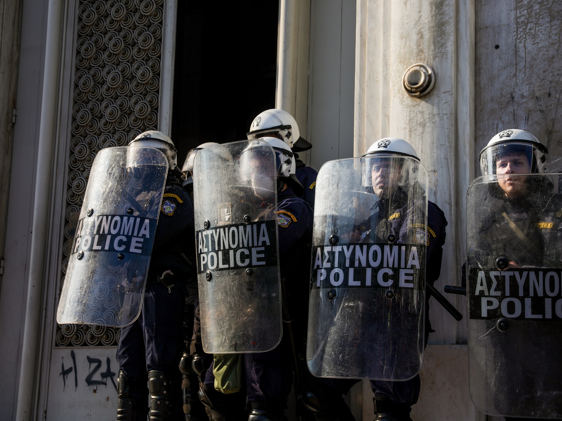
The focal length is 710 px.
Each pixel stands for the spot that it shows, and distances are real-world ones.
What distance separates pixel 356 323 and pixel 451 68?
1965 mm

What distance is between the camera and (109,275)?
13.0 feet

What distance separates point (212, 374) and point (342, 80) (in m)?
2.59

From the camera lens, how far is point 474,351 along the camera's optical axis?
3.25 m

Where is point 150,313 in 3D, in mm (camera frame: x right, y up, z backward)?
(-758, -597, -4132)

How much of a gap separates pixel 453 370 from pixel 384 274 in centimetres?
106

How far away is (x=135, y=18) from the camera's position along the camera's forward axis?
6185 millimetres

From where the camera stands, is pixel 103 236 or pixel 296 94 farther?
pixel 296 94

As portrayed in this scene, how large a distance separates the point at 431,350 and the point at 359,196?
119 centimetres

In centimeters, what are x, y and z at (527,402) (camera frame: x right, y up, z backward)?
(106, -83, -309)

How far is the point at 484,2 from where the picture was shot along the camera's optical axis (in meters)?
4.76

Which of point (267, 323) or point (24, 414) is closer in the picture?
point (267, 323)

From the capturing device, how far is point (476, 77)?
4.67 meters

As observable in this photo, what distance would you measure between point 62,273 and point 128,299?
7.12 ft

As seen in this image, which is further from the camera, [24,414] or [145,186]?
[24,414]

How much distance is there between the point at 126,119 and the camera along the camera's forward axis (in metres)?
5.99

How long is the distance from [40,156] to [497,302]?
166 inches

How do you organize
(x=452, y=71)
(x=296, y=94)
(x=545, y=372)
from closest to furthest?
(x=545, y=372) → (x=452, y=71) → (x=296, y=94)

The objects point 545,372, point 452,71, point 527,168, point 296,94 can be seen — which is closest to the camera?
point 545,372

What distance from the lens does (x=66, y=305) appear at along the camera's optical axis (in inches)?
158

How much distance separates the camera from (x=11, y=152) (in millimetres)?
6269

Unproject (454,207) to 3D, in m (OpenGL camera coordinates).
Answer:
(1.04, 0.02, -4.27)

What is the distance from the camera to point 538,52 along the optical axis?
4563 millimetres
